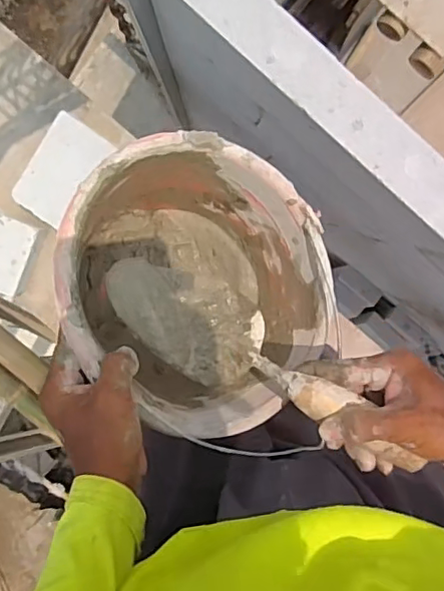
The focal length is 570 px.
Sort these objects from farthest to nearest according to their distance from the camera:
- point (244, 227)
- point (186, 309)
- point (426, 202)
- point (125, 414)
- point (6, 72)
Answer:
point (6, 72) → point (426, 202) → point (244, 227) → point (186, 309) → point (125, 414)

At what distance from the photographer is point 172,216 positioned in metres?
0.610

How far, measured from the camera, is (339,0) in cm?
257.8

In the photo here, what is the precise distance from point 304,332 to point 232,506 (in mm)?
169

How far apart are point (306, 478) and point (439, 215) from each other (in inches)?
17.59

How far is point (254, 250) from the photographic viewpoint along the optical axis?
0.579 m

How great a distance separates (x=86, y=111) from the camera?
45.49 inches

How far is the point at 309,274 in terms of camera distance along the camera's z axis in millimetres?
530

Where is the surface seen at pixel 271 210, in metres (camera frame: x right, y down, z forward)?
(0.043, -0.076, 0.522)

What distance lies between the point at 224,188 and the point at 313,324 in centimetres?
14.9

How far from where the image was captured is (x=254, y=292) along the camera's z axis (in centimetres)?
59.3

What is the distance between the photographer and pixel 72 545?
36.4 cm

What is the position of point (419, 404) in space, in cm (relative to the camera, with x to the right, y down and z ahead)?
(13.8, 7.7, 41.1)

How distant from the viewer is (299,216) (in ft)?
1.664

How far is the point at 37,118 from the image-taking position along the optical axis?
1133 millimetres

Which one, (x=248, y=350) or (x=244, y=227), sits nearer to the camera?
(x=248, y=350)

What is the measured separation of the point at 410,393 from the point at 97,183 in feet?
0.907

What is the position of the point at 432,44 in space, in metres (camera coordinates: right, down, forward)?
(0.439, -0.527, 1.227)

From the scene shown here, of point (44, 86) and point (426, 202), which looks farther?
point (44, 86)

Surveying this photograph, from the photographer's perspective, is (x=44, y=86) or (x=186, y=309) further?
(x=44, y=86)

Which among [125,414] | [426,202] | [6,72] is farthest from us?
[6,72]

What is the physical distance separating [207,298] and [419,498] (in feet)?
0.760

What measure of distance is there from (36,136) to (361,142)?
2.242 ft
